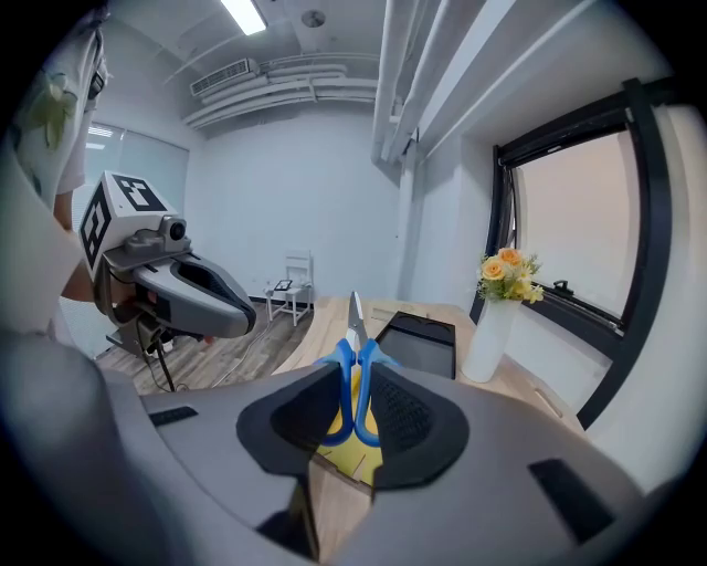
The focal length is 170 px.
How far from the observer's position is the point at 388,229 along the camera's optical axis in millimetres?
1987

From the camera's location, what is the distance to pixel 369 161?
1781mm

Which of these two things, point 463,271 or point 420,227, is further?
point 420,227

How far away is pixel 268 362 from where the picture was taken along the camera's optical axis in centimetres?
130.4

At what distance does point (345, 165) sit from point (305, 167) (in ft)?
1.65

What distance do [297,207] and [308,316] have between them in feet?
4.68

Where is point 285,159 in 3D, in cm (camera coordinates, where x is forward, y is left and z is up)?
(178.5, 89.9, 158.3)

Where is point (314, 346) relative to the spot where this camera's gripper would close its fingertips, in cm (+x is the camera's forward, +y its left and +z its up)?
(38.1, 11.9, -14.5)

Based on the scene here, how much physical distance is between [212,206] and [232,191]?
43.7 centimetres

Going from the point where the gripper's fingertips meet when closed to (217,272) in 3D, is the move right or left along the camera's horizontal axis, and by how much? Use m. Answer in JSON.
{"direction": "left", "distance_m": 0.131}

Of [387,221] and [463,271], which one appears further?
[387,221]

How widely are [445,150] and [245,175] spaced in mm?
2410

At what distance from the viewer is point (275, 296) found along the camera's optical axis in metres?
2.27

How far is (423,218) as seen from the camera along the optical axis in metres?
1.55

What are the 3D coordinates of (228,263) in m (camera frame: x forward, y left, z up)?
(2.187, 1.939, 0.283)

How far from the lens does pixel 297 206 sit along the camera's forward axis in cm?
194.6

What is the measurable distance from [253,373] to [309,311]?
1.20 m

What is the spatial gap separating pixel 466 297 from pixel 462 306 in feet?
0.23

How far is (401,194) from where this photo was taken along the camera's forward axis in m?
1.57

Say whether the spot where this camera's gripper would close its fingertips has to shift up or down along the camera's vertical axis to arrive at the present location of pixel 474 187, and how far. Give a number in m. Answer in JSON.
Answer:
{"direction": "up", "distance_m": 0.654}

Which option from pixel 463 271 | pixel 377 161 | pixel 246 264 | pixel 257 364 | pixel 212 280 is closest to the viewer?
pixel 212 280

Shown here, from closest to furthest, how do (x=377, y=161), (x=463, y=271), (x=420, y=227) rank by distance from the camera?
(x=463, y=271), (x=420, y=227), (x=377, y=161)

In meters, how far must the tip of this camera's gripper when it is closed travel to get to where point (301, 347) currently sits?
0.43

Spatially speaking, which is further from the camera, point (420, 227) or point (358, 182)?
point (358, 182)

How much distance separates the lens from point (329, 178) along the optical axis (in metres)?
1.85

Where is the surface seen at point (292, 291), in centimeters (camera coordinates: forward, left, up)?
(180.6, 70.7, -10.2)

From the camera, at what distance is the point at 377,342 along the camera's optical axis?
0.42m
